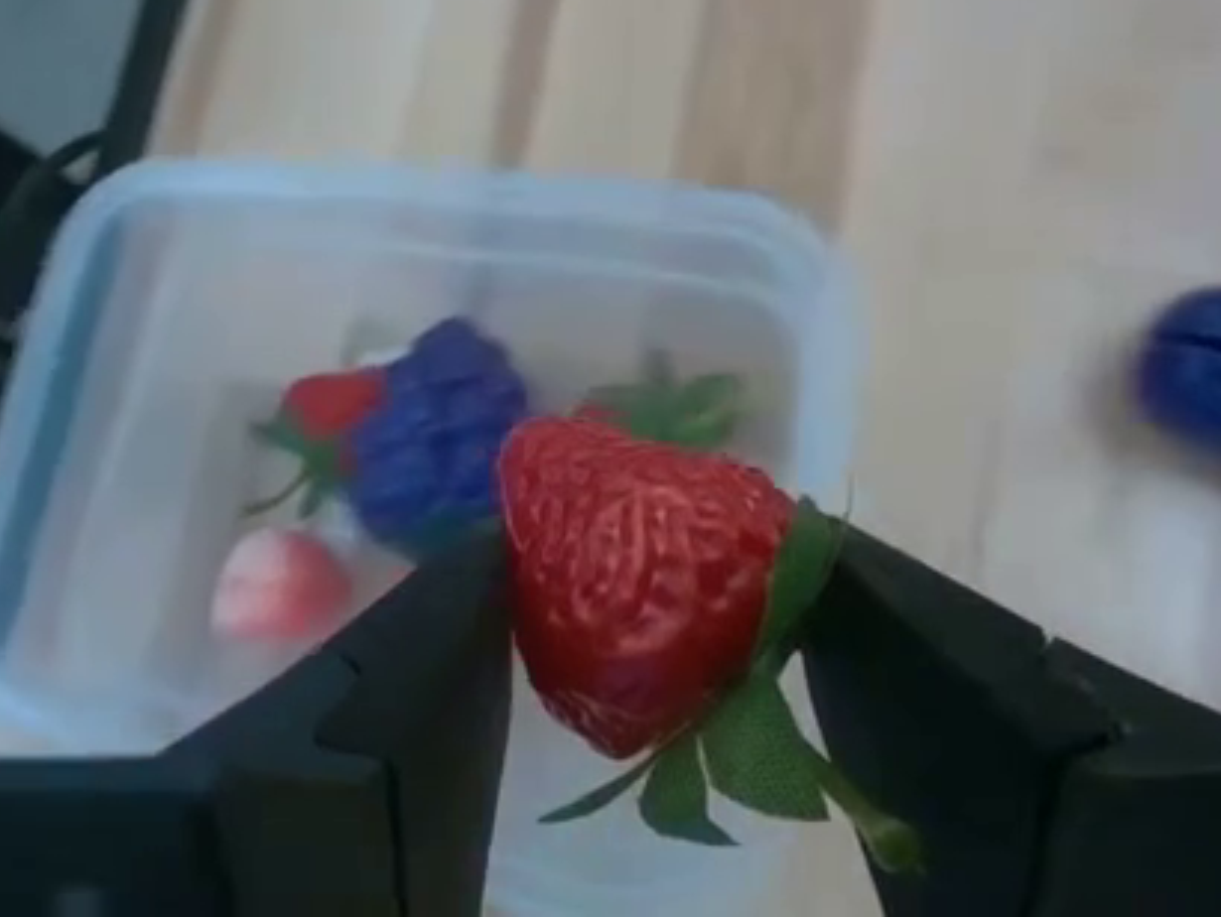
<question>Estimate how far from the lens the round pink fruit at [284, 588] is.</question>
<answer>around 0.250 m</answer>
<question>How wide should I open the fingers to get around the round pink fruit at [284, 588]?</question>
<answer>around 0.034 m</answer>
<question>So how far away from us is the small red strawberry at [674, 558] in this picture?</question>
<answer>around 0.082 m</answer>
